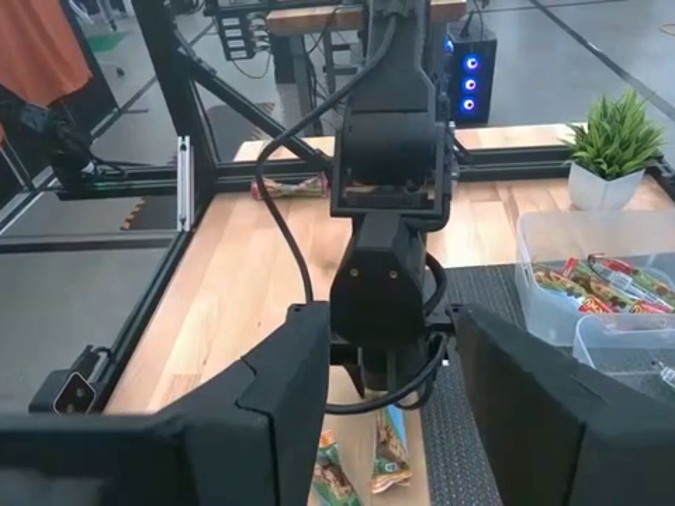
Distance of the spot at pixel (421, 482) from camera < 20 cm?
nope

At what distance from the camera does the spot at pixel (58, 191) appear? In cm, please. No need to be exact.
81

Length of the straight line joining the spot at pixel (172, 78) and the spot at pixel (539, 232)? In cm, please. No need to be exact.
55

